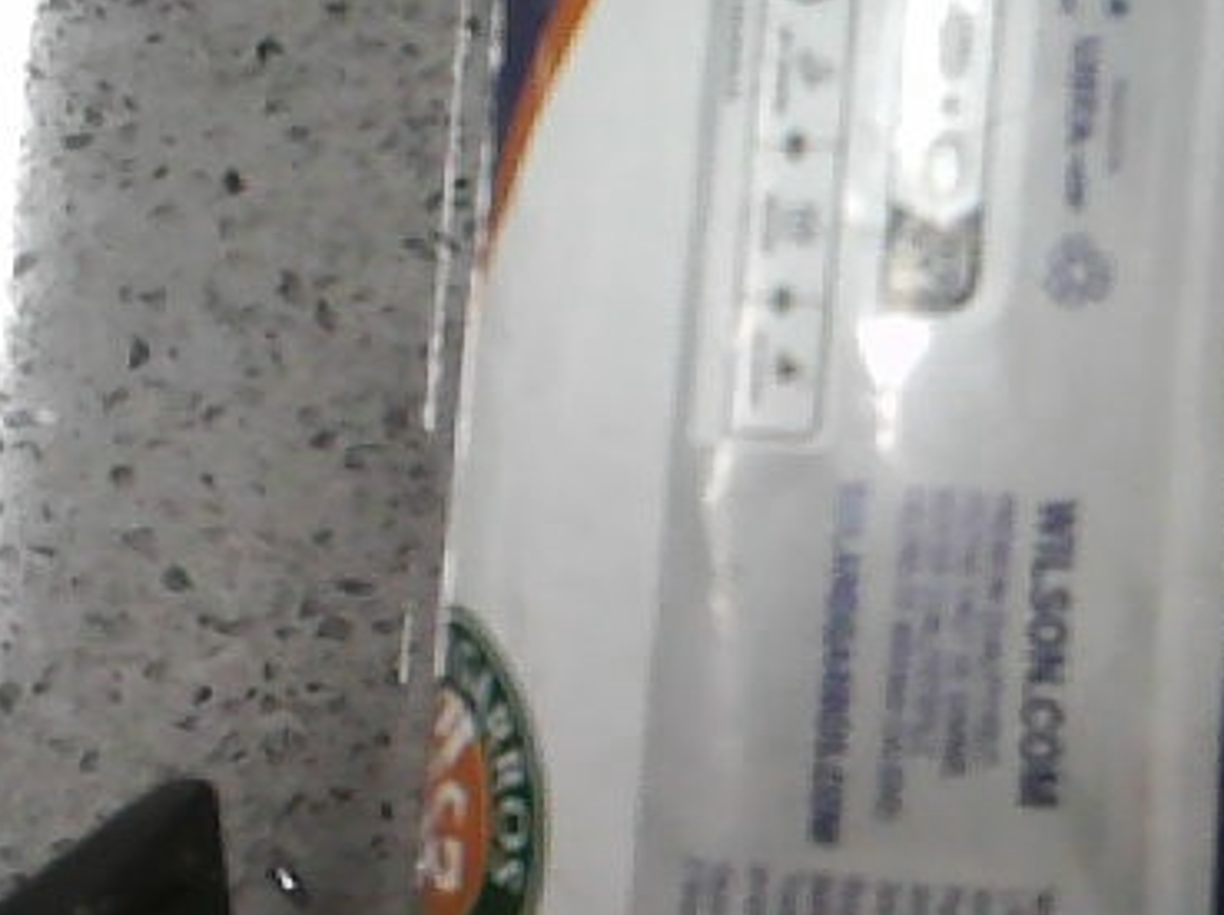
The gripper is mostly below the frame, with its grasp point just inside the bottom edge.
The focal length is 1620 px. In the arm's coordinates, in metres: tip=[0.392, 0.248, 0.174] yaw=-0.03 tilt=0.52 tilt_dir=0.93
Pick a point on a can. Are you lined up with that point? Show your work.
Can: at (877, 793)
Going straight down, the gripper lands at: (791, 877)
Error right in the image ≈ -0.005 m (as if seen from straight overhead; perspective puts the point's pixel right of the landing spot)
Error up in the image ≈ 0.012 m
Image right, in the arm's axes = (cos(yaw), sin(yaw)) = (cos(-0.03), sin(-0.03)) = (1.000, -0.030)
Image up, in the arm's axes = (-sin(yaw), cos(yaw)) = (0.030, 1.000)
Move = error right * image right + error up * image up = -0.005 * (1.000, -0.030) + 0.012 * (0.030, 1.000) = (-0.005, 0.012) m
Target = tip + move = (0.392, 0.248) + (-0.005, 0.012) = (0.387, 0.260) m
Length of the move = sqrt((-0.005)^2 + 0.012^2) = 0.013 m
Lined up (within 0.02 m)? 0.013 < 0.02, so yes
